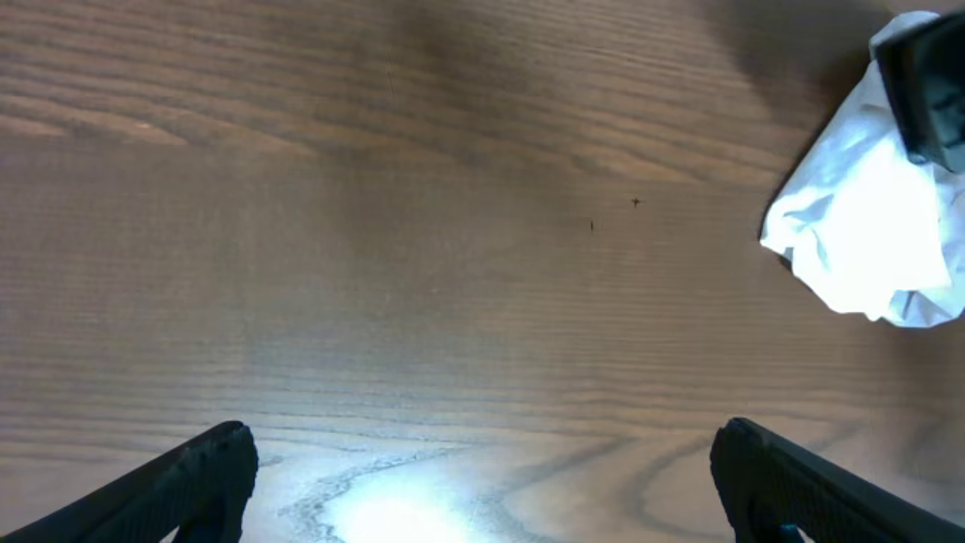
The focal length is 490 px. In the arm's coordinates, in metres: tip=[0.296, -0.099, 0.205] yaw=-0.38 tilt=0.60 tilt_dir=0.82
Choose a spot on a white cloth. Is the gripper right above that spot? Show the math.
White cloth: at (866, 213)
Where the gripper would land: (401, 360)
Gap right in the picture ≈ 0.337 m
Gap up in the picture ≈ 0.105 m
Picture right, in the arm's axes = (cos(yaw), sin(yaw)) = (cos(-0.38), sin(-0.38)) = (0.929, -0.371)
Picture up, in the arm's axes = (-sin(yaw), cos(yaw)) = (0.371, 0.929)
Move = gap right × picture right + gap up × picture up = 0.337 × (0.929, -0.371) + 0.105 × (0.371, 0.929) = (0.352, -0.027) m
Target = tip + move = (0.296, -0.099) + (0.352, -0.027) = (0.648, -0.126) m
Length of the move = √(0.352² + (-0.027)²) = 0.353 m
Lined up (within 0.02 m)? 0.353 ≥ 0.02, so no
